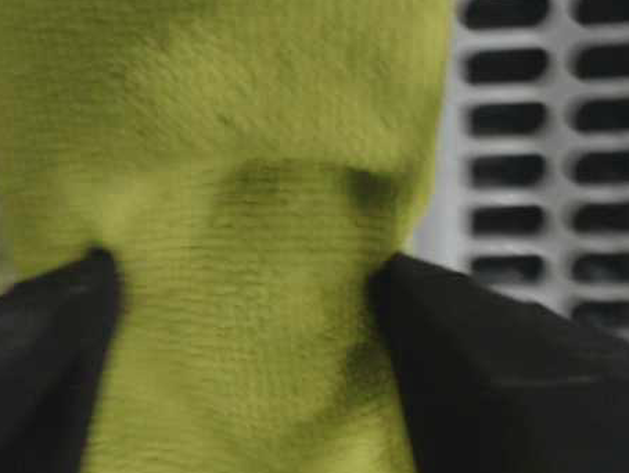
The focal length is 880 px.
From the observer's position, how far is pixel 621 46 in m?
0.24

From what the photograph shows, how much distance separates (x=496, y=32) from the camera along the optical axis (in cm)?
23.7

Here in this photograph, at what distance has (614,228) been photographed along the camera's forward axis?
255 mm

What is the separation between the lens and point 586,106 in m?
0.25

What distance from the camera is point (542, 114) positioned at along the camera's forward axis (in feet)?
0.80

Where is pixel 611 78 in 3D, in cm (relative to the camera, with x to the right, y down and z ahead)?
(8.1, -4.3, 24.4)

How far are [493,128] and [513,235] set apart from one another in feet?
0.10

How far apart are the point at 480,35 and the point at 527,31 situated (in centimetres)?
1.3

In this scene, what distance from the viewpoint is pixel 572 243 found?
25.3 centimetres

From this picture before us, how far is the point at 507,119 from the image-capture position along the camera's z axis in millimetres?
245

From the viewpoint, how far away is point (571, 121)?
246 millimetres

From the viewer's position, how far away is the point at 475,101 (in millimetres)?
241

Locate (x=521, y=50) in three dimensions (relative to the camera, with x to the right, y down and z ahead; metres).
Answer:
(0.056, -0.050, 0.240)

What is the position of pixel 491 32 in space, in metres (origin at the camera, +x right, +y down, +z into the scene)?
(0.047, -0.054, 0.236)

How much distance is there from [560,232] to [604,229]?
0.01 m
